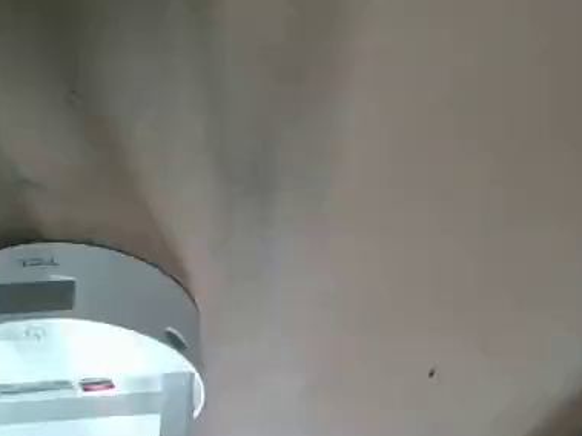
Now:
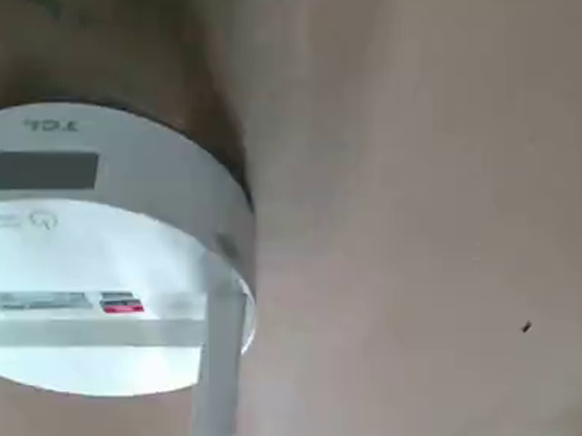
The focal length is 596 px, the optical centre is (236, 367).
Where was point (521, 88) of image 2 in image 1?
[380, 211]
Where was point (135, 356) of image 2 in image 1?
[110, 424]
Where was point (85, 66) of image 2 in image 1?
[60, 219]
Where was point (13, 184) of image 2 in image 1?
[12, 309]
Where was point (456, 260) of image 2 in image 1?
[362, 327]
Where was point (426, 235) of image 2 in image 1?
[334, 312]
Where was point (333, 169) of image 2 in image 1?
[253, 272]
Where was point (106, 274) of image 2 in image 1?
[83, 365]
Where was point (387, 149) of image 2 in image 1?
[291, 256]
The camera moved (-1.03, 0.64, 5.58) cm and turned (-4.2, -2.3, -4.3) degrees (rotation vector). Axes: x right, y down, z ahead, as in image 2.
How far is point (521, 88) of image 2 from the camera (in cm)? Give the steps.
Match in image 1: (380, 211)
Lens distortion: small
With the camera's turn undone = (380, 211) rotated by (4.2, 2.3, 4.3) degrees = (422, 174)
Shift in x = 422 - 521 = -99 px
Pixels from centre = 422 - 236 = 186 px
Depth = (focal length · move right - pixels from centre · move ahead) / shift = (596 · (-1.03) - 186 · 5.58) / (-99) = (-613.88 - 1037.88) / (-99) = -1651.76 / (-99) = 16.7 cm
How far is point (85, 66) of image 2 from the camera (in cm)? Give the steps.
Match in image 1: (60, 219)
Lens distortion: small
With the camera's turn undone = (60, 219) rotated by (4.2, 2.3, 4.3) degrees = (95, 161)
Shift in y = 161 - 66 = 95 px
Pixels from centre = 161 - 367 = -206 px
Depth = (focal length · move down - pixels from centre · move ahead) / shift = (596 · 0.64 - (-206) · 5.58) / 95 = (381.44 - (-1149.48)) / 95 = 1530.92 / 95 = 16.1 cm
